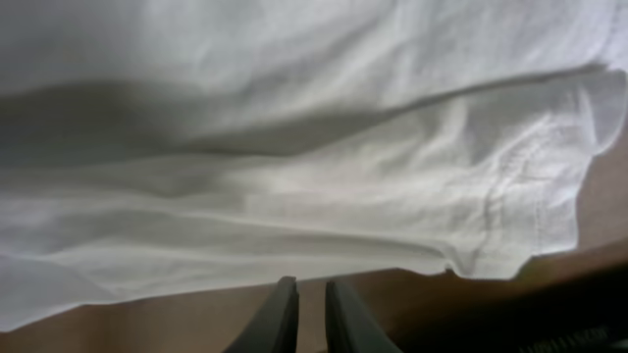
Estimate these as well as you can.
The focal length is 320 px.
**Question:** camera view, up or down, to get the fingers pointed at the white cloth at <251, 141>
Tell me briefly.
**Answer:** That's a move up.

**Question:** how far till the fingertips are even with the white cloth at <251, 141>
Use cm. Tell me briefly.
**Answer:** The white cloth at <251, 141> is 4 cm ahead.

**Question:** Before grasping the white cloth at <251, 141>, should you move the gripper right?
**Answer:** Nope

